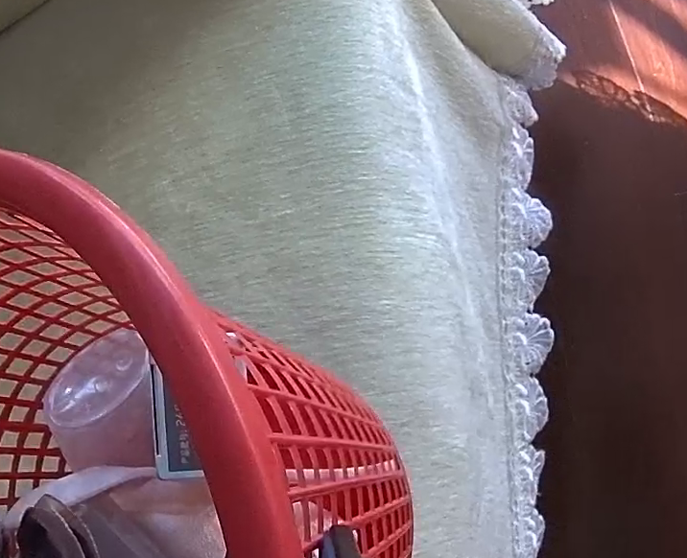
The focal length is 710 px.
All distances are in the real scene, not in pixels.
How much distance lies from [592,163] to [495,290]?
20.6cm

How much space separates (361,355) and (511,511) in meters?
0.158

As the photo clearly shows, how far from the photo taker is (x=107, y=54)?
413 mm

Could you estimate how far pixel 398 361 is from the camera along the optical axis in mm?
339

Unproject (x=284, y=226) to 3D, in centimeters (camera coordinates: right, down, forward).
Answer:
(-2.9, -2.6, 35.4)

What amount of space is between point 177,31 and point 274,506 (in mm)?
364

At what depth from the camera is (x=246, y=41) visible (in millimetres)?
385

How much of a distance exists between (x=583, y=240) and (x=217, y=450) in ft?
1.967

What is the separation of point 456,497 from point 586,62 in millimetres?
489

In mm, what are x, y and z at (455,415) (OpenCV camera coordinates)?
(56, 66, 346)

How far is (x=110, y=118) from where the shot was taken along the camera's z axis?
1.317ft

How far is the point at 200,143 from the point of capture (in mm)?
375

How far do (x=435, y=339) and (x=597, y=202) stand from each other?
0.354 meters

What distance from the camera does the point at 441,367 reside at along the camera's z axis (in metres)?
0.353

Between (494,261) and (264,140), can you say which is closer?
(264,140)

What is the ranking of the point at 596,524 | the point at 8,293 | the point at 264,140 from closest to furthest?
the point at 8,293
the point at 264,140
the point at 596,524

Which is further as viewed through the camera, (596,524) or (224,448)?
(596,524)

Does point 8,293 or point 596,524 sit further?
point 596,524

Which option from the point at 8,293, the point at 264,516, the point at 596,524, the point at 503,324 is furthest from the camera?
the point at 596,524

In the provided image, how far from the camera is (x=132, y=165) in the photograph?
38.7cm

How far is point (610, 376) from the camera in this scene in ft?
2.018

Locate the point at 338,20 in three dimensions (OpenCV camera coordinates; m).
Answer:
(0.000, -0.153, 0.402)

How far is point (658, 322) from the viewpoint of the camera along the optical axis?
1.971 feet
